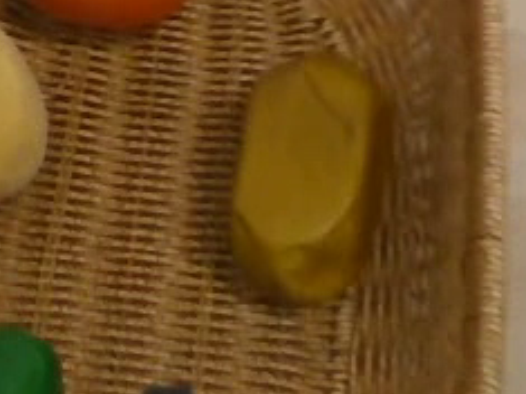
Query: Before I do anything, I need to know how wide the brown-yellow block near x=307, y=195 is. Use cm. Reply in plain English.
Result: That'd be about 4.9 centimeters.
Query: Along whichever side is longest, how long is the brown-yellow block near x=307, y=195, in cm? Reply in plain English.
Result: Looks like 8.8 centimeters.
